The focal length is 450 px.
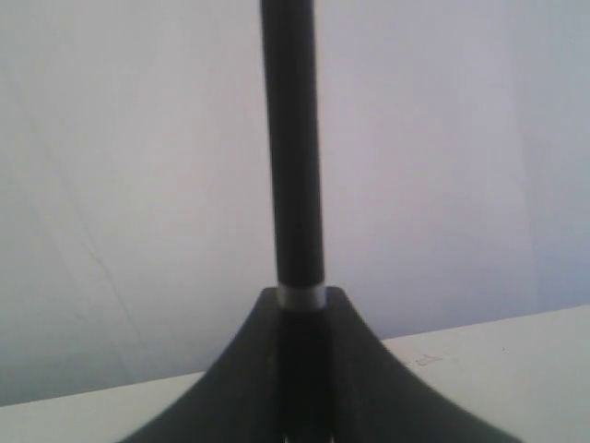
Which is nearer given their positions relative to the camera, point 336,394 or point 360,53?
point 336,394

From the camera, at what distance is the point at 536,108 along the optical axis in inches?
16.35

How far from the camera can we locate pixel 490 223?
1.500 feet

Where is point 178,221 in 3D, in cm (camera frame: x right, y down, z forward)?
(-12.0, 2.1, 47.1)

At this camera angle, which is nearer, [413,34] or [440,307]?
[413,34]

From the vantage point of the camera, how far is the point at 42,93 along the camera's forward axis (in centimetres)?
42.3

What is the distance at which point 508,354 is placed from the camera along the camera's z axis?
377 millimetres

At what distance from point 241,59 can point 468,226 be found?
275 mm

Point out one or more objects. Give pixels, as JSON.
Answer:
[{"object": "brush", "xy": [290, 138]}]

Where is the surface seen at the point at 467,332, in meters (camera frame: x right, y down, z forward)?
(0.156, 0.118, 0.411)

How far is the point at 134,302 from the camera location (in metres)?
0.51

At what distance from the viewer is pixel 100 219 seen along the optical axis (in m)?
0.47

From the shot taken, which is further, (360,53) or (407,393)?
(360,53)

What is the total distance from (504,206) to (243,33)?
297 mm

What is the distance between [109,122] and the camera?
43.1 cm

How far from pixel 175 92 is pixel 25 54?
135mm

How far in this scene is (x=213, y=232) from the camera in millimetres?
474

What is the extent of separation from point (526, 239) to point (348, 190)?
187 mm
